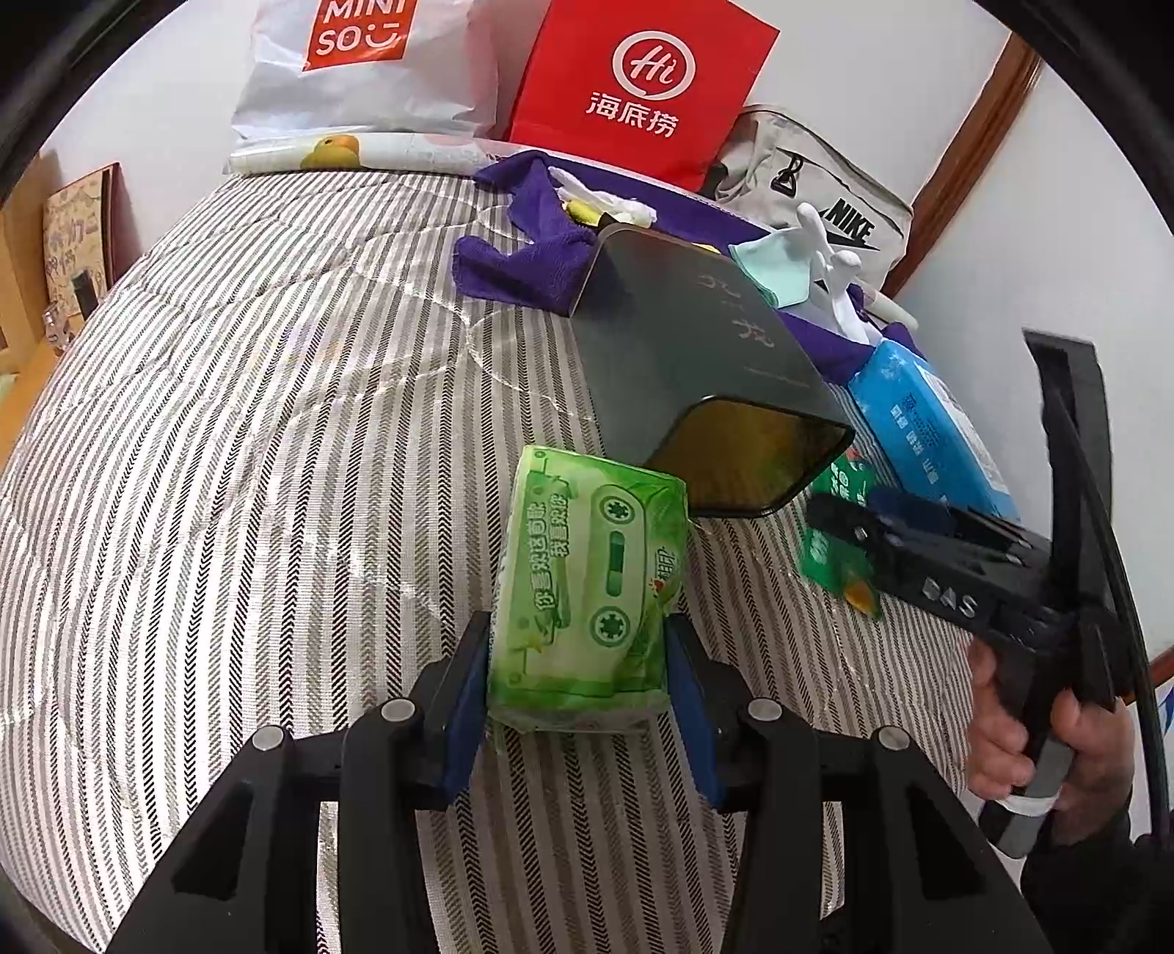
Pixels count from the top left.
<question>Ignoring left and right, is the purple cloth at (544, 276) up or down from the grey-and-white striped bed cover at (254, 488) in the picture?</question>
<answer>Up</answer>
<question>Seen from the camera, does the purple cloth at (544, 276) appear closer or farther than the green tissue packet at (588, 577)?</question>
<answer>Farther</answer>
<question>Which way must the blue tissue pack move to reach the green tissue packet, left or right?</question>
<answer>Left</answer>
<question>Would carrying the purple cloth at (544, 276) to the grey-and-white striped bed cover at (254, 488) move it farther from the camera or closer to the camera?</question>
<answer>Closer</answer>
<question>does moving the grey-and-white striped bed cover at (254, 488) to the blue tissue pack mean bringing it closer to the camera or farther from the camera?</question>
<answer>Farther</answer>
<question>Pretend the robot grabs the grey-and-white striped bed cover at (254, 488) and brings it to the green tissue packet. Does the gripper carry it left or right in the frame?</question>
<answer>Right</answer>
